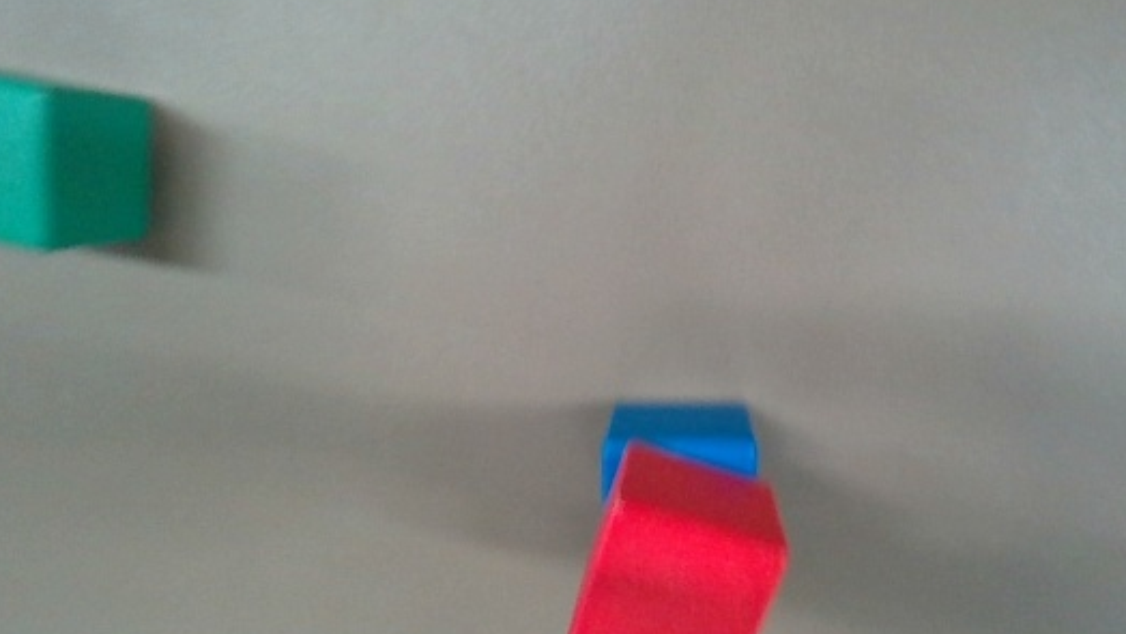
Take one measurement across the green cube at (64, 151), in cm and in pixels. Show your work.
Real span ≈ 4.9 cm
Endpoints: (64, 84), (64, 248)
Apparent span = 248 − 84 = 164 px
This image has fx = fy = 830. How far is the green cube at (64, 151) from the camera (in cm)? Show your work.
Depth = focal length × real span / apparent span = 830 × 4.9 / 164 = 24.8 cm
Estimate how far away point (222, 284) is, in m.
0.300
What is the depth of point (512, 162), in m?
0.288
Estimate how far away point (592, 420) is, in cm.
31.0
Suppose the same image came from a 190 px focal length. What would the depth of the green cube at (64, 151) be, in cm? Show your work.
Depth = focal length × real span / apparent span = 190 × 4.9 / 164 = 5.7 cm
